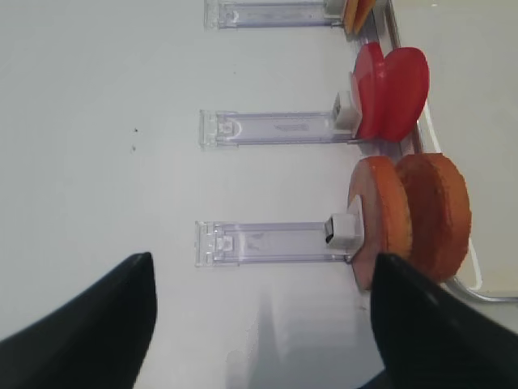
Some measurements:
Q1. Give me the fingertip distance to the tomato slice at [407, 69]. Report lengths in millimeters.
A1. 254 mm.

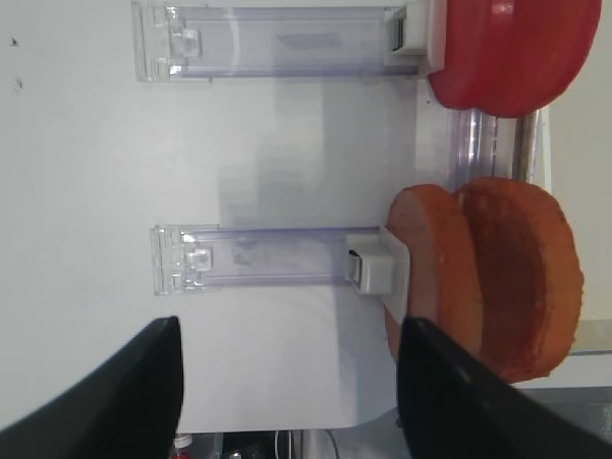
Q2. Give me the fingertip distance to the tomato slice at [554, 31]. Report lengths in millimeters.
A2. 159 mm.

